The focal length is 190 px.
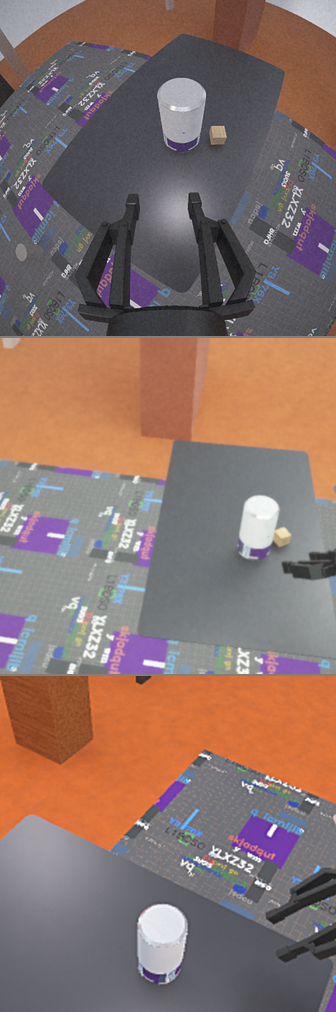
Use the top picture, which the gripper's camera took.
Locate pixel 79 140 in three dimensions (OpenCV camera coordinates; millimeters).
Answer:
(-188, -60, 362)

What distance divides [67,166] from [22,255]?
0.649 ft

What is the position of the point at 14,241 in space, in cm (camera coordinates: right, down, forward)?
(-33.6, 15.8, 28.3)

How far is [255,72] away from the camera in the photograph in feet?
1.359

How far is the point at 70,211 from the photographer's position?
0.304 m

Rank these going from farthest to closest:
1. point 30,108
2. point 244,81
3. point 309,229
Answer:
point 30,108, point 244,81, point 309,229

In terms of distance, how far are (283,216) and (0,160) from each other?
688 millimetres

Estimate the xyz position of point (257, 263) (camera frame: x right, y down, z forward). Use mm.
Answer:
(148, 155, 253)

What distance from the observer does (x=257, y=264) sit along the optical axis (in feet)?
0.827

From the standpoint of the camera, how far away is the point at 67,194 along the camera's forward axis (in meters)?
0.317

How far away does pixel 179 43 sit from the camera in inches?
18.81

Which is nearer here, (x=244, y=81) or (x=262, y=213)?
(x=262, y=213)

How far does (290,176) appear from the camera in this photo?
305 millimetres

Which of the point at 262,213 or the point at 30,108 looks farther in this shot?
the point at 30,108

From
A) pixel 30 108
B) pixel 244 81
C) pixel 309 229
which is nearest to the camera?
pixel 309 229

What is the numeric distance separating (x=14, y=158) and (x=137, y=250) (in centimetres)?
39.2

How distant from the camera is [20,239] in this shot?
286 millimetres

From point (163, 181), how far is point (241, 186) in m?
0.136

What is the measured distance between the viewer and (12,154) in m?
0.370

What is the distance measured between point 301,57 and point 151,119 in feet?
7.771

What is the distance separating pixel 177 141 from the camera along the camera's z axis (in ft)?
0.971

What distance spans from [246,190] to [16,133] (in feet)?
1.932
